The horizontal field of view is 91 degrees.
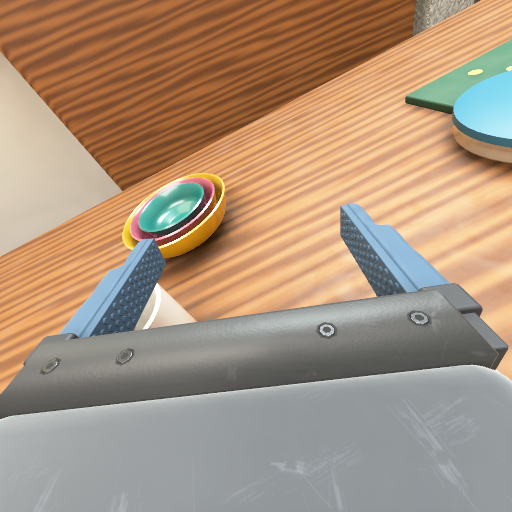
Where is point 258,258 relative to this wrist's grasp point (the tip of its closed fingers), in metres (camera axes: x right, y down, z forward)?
(0.008, 0.015, 0.129)

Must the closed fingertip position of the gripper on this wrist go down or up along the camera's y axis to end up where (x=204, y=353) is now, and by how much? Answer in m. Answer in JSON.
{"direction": "down", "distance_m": 0.035}

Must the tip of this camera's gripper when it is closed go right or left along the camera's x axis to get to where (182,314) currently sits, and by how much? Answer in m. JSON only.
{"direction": "left", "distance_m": 0.056}

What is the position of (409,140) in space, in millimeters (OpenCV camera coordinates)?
(199, -150, 324)

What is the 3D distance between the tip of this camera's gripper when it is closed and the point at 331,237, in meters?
0.141

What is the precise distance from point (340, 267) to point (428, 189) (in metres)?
0.131

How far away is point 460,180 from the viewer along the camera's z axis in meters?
0.255

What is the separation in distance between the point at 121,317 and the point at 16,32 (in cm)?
64.9

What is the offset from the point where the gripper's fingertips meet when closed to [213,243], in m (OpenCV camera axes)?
(-0.050, -0.004, 0.173)

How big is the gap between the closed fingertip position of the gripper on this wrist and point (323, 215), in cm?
16.5

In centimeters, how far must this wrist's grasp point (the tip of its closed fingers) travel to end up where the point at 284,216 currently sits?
16.9

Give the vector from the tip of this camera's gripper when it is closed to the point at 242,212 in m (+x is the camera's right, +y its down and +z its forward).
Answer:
(-0.014, -0.049, 0.195)

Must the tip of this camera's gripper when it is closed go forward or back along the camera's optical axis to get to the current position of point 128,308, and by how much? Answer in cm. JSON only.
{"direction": "back", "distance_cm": 3.7}

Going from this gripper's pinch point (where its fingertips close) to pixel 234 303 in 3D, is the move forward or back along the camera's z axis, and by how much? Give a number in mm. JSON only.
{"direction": "forward", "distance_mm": 100}

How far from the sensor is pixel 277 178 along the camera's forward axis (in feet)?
1.223

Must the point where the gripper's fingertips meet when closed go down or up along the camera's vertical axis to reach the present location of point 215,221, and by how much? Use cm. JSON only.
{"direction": "up", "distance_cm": 3.0}

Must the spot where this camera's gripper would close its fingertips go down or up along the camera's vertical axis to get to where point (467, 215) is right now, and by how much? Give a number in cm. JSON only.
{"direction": "up", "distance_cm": 2.5}

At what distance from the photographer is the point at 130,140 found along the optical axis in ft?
1.973

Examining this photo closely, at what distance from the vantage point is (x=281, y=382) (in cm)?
5.1

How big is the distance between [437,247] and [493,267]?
0.039m
